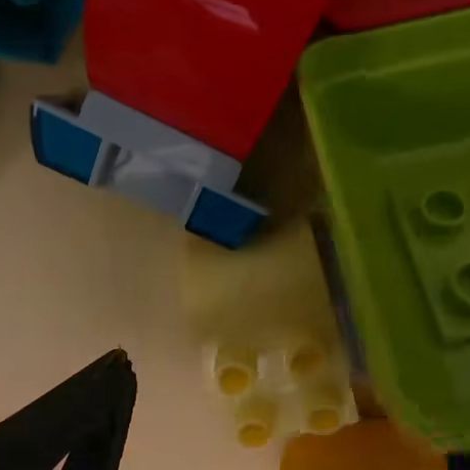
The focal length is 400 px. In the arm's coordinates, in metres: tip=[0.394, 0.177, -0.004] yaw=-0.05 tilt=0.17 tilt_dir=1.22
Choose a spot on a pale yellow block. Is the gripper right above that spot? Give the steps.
Pale yellow block: pixel (267, 374)
Spot straight below the gripper: (278, 373)
Error right in the picture ~ -0.003 m
Error up in the picture ~ 0.002 m
Picture right, in the arm's axes = (cos(yaw), sin(yaw)) = (cos(-0.05), sin(-0.05)) = (0.999, -0.050)
Picture up, in the arm's axes = (-sin(yaw), cos(yaw)) = (0.050, 0.999)
Move = error right * picture right + error up * picture up = -0.003 * (0.999, -0.050) + 0.002 * (0.050, 0.999) = (-0.003, 0.002) m
Target = tip + move = (0.394, 0.177) + (-0.003, 0.002) = (0.391, 0.179) m
Length of the move = sqrt((-0.003)**2 + 0.002**2) = 0.004 m
Lined up (within 0.02 m)? 0.004 < 0.02, so yes
